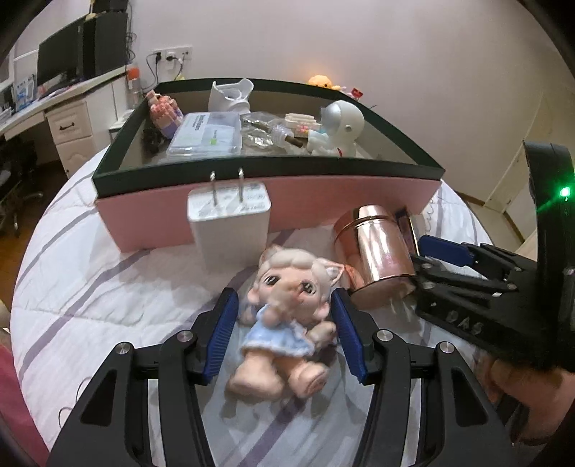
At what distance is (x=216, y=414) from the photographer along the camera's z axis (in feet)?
0.241

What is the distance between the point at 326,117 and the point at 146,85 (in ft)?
4.487

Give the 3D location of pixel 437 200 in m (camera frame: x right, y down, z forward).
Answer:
(0.204, -0.047, 0.236)

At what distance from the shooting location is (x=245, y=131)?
0.221 metres

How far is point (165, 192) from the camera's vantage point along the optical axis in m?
0.100

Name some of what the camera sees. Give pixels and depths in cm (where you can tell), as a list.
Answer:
- copper-pink cup (377, 252): 11.8 cm
- white plug adapter (230, 230): 10.4 cm
- white holder (232, 95): 23.7 cm
- small doll (288, 316): 8.8 cm
- clear case (205, 133)
- desk (61, 108)

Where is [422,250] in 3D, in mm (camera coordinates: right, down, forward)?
(128, 13, 173)

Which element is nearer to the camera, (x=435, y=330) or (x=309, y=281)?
(x=309, y=281)

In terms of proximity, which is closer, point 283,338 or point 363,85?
point 283,338

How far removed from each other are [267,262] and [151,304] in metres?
0.069

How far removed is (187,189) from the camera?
103 mm

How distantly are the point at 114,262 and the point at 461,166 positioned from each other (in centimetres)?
255.4

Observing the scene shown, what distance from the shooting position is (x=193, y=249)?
13.1 cm

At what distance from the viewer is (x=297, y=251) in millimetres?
109

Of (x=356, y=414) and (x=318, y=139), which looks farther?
(x=318, y=139)

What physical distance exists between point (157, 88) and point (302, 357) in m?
0.319

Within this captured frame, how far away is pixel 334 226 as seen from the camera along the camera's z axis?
153mm

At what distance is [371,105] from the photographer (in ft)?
3.987
